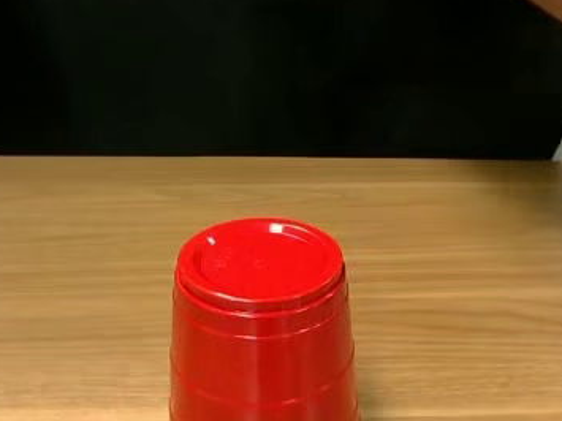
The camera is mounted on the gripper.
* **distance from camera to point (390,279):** 42.1 centimeters.
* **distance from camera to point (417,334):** 36.5 centimeters.
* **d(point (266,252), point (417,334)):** 17.2 centimeters.
